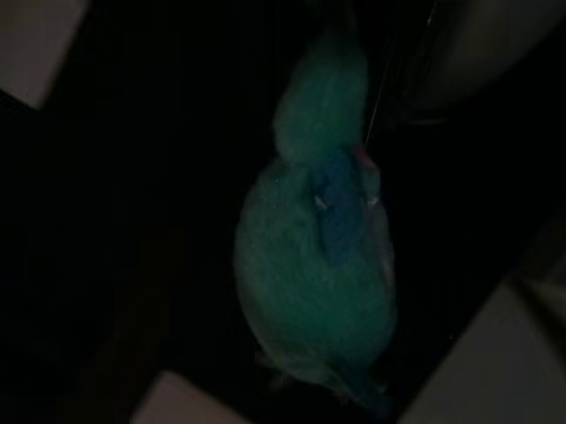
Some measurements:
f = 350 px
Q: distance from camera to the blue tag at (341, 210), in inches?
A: 3.0 inches
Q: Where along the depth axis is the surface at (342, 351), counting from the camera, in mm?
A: 86 millimeters
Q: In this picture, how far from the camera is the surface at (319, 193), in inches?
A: 3.0 inches
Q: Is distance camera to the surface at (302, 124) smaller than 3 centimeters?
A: no
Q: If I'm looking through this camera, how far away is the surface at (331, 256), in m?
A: 0.080 meters
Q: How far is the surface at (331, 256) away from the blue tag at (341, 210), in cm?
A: 1.1 centimeters
